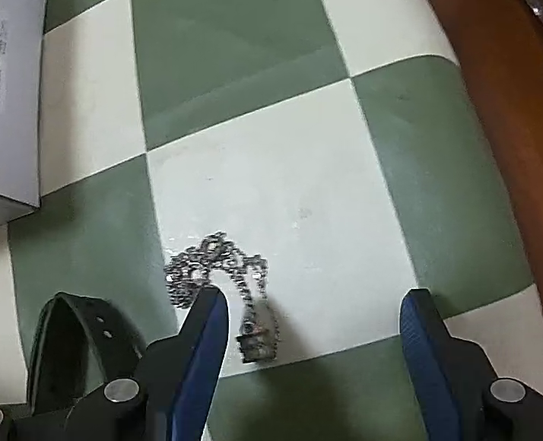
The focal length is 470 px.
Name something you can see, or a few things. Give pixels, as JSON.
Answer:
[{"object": "limp silver chain", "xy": [220, 271]}]

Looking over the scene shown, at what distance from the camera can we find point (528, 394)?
0.072 meters

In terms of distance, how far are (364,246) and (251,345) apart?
4.6 centimetres

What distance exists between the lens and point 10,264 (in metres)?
0.176

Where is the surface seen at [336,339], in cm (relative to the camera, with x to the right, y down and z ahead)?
(1.9, 3.5, 13.4)

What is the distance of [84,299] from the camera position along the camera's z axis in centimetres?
14.9

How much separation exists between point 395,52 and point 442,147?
36 mm

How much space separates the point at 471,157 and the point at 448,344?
6.5 centimetres

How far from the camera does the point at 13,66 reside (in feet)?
0.550

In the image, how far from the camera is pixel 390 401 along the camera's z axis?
0.127 m

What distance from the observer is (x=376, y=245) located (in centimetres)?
13.5

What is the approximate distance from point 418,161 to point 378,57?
3.8 cm

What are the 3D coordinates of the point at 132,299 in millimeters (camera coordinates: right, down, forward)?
(-48, 27, 156)

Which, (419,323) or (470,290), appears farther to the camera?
(470,290)

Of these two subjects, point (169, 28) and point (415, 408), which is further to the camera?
point (169, 28)

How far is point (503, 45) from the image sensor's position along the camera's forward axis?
22.05 inches

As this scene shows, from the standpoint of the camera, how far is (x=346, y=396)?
131 mm

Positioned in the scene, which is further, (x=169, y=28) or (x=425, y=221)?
(x=169, y=28)
